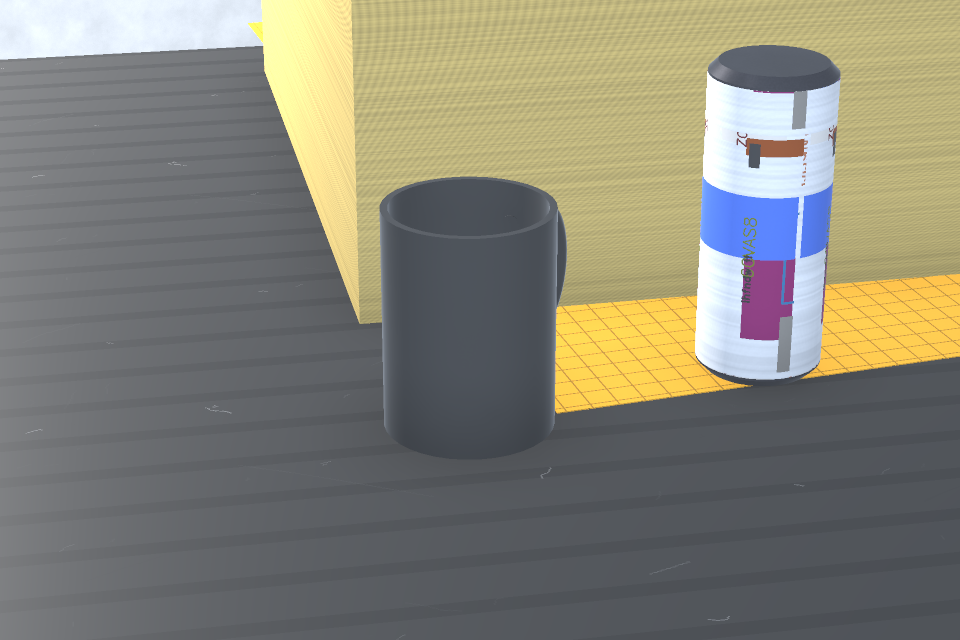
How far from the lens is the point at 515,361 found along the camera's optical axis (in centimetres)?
78.7

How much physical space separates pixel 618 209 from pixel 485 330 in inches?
6.57

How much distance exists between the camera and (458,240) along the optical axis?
762mm

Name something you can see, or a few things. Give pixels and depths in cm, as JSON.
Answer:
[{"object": "mug", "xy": [470, 315], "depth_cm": 77.4}]

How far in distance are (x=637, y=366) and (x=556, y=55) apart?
5.46 inches

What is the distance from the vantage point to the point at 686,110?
2.989 ft

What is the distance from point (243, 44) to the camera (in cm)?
362.2

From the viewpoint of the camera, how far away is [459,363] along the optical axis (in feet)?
2.566

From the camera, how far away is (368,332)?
35.88 inches

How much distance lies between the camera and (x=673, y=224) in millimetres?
932

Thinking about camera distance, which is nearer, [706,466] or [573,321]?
[706,466]

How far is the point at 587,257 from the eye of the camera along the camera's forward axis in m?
0.930

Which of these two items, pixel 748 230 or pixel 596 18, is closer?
pixel 748 230

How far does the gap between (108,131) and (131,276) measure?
0.222 m

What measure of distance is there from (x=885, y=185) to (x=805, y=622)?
0.312 meters

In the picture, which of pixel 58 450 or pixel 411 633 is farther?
pixel 58 450

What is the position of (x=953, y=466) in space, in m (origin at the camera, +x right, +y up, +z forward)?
(0.183, -0.057, 0.794)

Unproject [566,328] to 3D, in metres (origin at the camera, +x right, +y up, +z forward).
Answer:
(0.038, -0.004, 0.914)
